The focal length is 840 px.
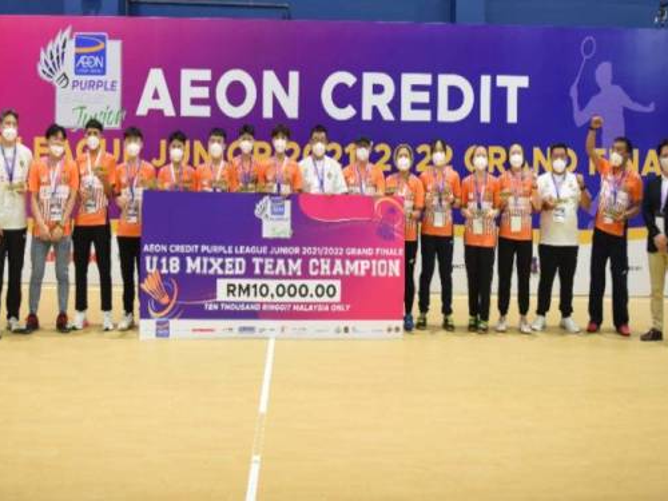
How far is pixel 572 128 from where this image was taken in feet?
33.3

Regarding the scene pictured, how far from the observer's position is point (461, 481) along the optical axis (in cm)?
372

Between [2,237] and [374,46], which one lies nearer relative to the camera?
[2,237]

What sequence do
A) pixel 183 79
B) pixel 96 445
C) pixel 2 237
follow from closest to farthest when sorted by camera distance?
pixel 96 445 < pixel 2 237 < pixel 183 79

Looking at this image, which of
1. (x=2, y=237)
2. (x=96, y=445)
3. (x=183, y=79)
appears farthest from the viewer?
(x=183, y=79)

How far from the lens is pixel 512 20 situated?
1217 centimetres

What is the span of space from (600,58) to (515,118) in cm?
125

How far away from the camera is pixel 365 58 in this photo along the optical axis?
395 inches

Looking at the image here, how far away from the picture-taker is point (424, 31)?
33.0 feet

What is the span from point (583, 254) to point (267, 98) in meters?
4.26

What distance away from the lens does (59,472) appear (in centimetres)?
370

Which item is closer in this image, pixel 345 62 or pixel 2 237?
pixel 2 237

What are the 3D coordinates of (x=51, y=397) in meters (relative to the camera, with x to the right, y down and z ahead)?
(-1.70, 0.89, 5.04)

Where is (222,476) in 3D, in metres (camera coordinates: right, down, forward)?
(-0.49, 1.00, 3.71)

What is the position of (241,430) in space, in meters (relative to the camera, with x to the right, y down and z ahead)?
(-0.49, 0.95, 4.43)

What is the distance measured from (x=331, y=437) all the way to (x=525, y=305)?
3.88 metres

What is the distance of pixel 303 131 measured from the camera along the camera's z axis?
1006cm

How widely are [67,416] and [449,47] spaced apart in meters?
6.97

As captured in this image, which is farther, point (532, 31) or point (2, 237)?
point (532, 31)

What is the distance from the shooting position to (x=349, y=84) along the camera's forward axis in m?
10.1

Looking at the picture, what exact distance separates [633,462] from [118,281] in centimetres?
748

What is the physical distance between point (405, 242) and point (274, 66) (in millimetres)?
3433

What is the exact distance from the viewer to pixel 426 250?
25.6 ft
